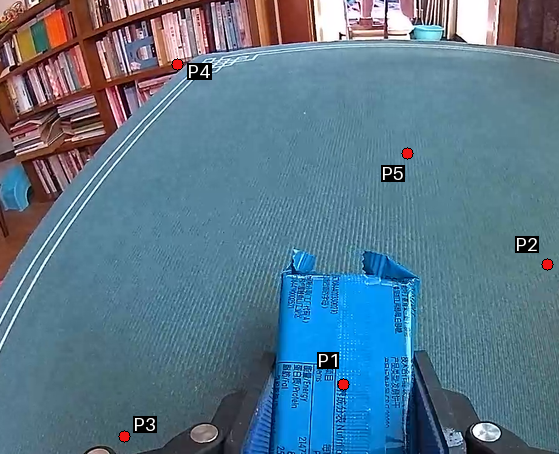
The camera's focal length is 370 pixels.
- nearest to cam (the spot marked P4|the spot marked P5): spot marked P5
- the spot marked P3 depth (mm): 130
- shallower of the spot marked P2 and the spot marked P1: spot marked P1
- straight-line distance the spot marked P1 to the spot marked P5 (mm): 187
